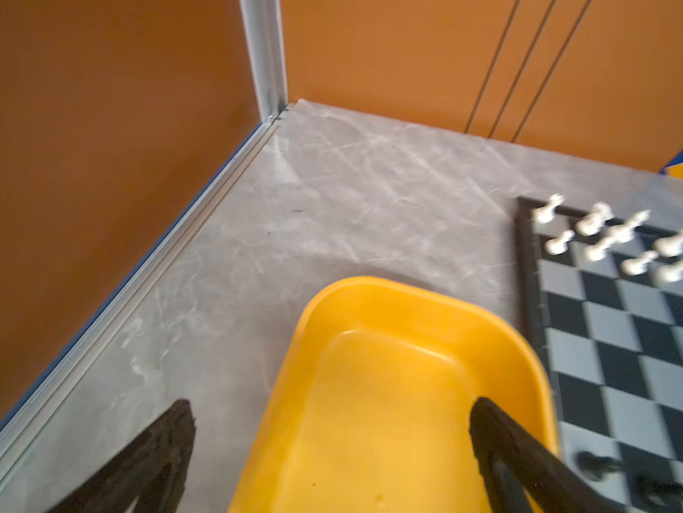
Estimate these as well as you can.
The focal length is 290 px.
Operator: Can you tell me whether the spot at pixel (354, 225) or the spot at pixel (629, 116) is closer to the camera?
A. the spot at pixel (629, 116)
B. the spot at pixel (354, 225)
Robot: B.
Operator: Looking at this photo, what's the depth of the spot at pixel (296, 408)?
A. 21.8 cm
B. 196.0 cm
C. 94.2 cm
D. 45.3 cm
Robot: A.
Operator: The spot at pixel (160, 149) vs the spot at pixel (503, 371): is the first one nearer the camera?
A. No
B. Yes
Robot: A.
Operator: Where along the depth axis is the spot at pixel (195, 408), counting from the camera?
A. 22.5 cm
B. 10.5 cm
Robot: A.
